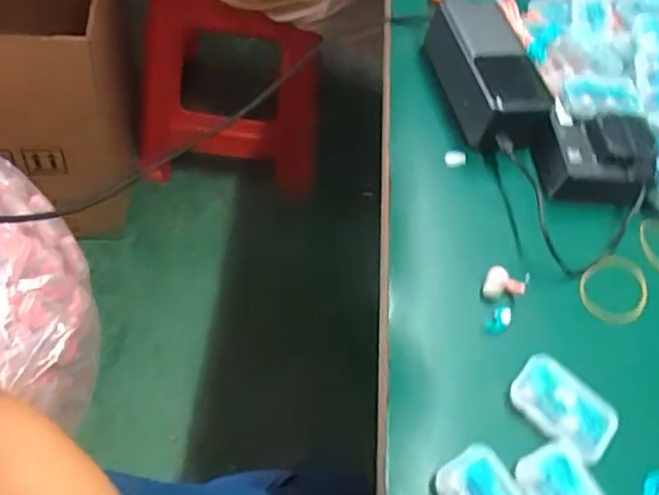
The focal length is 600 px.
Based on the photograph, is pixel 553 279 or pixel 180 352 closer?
pixel 553 279

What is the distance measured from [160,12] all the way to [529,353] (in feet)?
2.859

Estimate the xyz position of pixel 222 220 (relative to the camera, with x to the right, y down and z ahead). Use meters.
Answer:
(-0.232, -0.061, 1.269)

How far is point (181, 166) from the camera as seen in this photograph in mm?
1312

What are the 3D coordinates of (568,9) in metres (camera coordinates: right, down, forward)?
(0.219, -0.220, 0.546)

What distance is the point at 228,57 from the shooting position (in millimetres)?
1056

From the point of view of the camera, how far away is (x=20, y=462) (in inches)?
10.97

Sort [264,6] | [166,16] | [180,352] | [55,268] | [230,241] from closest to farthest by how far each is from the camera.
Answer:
[55,268], [264,6], [166,16], [180,352], [230,241]

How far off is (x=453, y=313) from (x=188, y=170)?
1026 mm

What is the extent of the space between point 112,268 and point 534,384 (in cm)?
99.7

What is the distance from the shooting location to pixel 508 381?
370 mm

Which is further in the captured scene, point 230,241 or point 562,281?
point 230,241

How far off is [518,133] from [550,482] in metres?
0.231

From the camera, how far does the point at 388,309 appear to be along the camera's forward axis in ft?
1.266

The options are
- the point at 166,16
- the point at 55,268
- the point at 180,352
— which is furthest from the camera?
the point at 180,352

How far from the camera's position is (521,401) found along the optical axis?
1.182ft

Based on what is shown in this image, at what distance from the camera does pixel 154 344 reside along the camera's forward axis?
1091mm

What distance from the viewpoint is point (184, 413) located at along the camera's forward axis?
1052 millimetres

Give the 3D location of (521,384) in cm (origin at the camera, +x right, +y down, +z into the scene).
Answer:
(11.0, 7.7, 36.5)

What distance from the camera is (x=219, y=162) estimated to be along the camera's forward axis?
1286mm

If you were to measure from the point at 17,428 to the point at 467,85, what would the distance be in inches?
14.59

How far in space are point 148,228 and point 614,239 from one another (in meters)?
1.020

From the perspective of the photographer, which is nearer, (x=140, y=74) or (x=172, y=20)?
(x=172, y=20)
